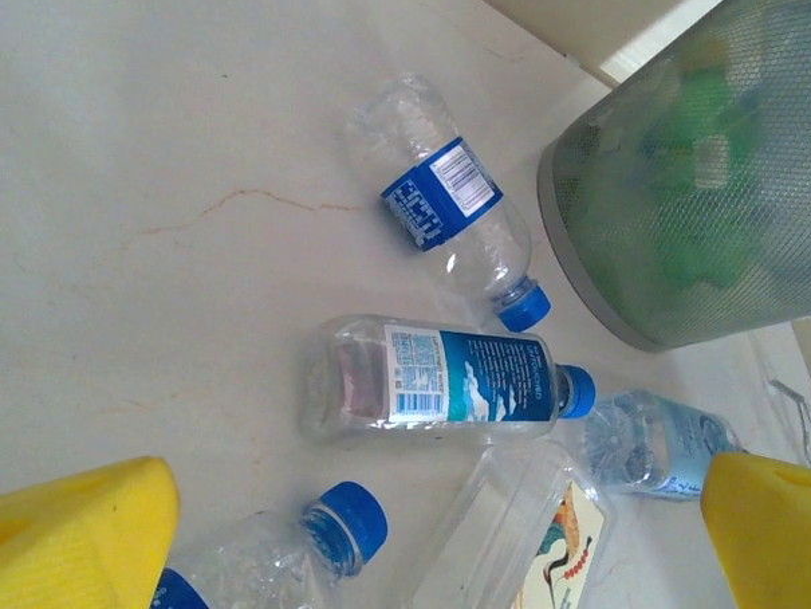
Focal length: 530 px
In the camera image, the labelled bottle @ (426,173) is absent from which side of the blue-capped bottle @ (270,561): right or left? left
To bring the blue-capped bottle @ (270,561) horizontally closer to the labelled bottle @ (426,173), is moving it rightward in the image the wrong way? no
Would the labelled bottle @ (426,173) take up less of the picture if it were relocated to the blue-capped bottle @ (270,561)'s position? no
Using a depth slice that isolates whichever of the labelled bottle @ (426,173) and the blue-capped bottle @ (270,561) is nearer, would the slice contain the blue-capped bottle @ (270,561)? yes
